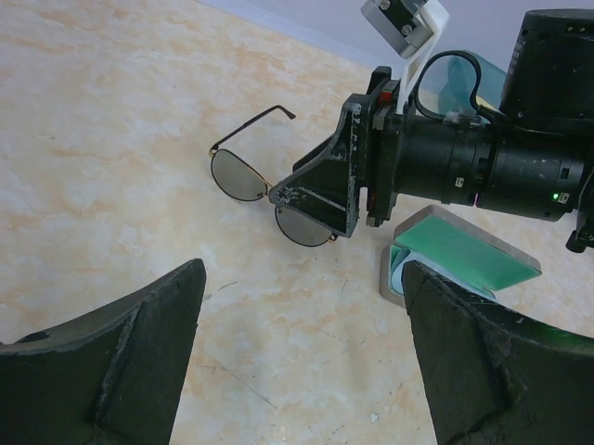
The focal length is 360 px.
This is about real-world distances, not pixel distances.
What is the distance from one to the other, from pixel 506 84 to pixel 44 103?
0.368 m

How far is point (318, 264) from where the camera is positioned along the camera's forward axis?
36.8 centimetres

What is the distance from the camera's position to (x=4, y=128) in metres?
0.294

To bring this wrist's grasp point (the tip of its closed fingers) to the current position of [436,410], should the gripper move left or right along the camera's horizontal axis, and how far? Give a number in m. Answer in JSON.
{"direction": "right", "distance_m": 0.041}

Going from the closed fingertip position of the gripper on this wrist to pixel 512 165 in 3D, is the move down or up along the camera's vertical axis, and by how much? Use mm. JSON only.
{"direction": "up", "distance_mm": 53}

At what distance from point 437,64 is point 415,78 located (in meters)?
0.522

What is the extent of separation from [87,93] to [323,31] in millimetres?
401

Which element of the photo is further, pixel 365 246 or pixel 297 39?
pixel 297 39

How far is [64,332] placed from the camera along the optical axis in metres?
0.078

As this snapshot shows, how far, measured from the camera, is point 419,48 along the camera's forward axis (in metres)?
0.206

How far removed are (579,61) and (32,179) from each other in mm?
368

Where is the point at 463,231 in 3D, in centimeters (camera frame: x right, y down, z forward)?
(16.5, 0.8, 36.7)

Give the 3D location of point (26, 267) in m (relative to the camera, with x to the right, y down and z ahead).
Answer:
(-0.193, 0.031, 0.251)

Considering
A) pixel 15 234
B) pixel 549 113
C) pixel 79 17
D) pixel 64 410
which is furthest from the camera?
pixel 79 17

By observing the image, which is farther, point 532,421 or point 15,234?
point 15,234

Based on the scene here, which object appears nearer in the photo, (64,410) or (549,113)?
(64,410)

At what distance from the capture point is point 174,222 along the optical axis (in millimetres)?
320

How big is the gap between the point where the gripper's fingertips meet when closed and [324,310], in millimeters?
206

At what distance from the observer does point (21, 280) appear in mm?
246

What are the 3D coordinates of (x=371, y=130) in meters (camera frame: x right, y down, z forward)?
(0.043, -0.057, 0.222)

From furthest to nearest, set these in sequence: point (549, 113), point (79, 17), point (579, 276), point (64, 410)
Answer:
point (579, 276) > point (79, 17) > point (549, 113) > point (64, 410)

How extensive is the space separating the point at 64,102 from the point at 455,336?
1.239 ft

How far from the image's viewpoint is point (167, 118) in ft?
1.233

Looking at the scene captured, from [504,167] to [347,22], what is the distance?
48.0 cm

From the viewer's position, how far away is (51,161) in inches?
11.70

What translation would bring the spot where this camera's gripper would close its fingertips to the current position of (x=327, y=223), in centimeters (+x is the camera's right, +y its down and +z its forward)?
(1.9, -1.9, 13.1)

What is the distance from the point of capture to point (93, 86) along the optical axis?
35.4 cm
